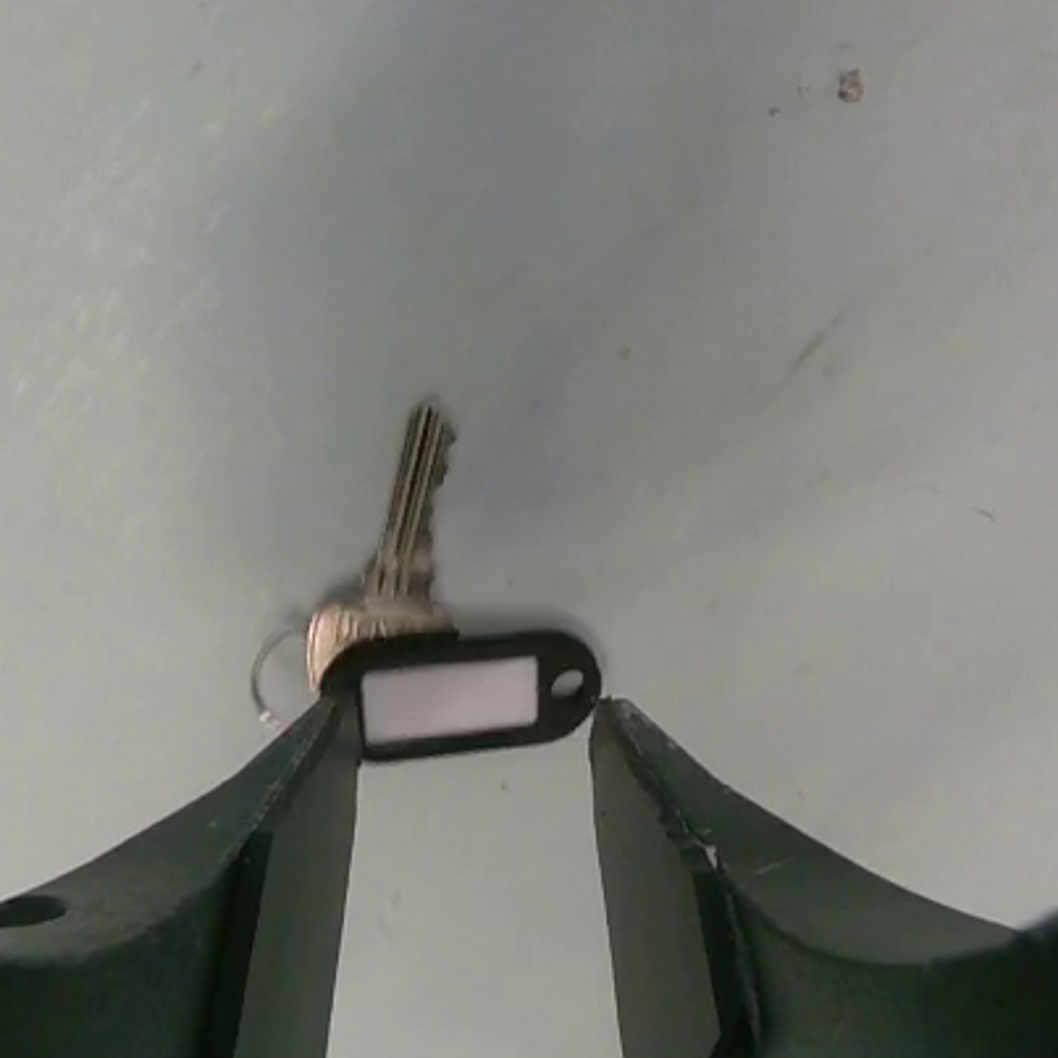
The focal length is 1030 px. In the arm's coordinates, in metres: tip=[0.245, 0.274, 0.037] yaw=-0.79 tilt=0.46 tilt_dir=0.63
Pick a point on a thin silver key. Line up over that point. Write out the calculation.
Thin silver key: pixel (397, 592)
Spot straight below the gripper: (464, 639)
Offset right in the picture: about -0.011 m
Offset up in the picture: about 0.008 m
Picture right, in the arm's axes = (cos(yaw), sin(yaw)) = (cos(-0.79), sin(-0.79)) = (0.704, -0.710)
Picture up, in the arm's axes = (-sin(yaw), cos(yaw)) = (0.710, 0.704)
Move = offset right * picture right + offset up * picture up = -0.011 * (0.704, -0.710) + 0.008 * (0.710, 0.704) = (-0.002, 0.013) m
Goal = tip + move = (0.245, 0.274) + (-0.002, 0.013) = (0.243, 0.287) m
Distance to move = sqrt((-0.002)^2 + 0.013^2) = 0.013 m
Lined up already (within 0.02 m)? 0.013 < 0.02, so yes
